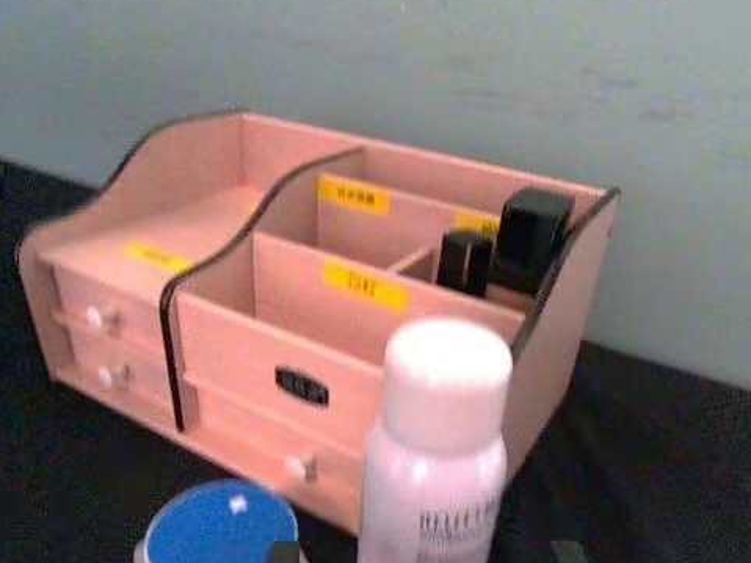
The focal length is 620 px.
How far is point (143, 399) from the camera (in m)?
0.366
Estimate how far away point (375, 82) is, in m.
0.483
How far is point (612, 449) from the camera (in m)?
0.366
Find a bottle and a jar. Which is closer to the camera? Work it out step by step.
Bottle: pixel (427, 512), depth ≈ 17.5 cm
Jar: pixel (220, 551), depth ≈ 21.8 cm
Compare the depths: 17.5 < 21.8
Closer to the camera: bottle
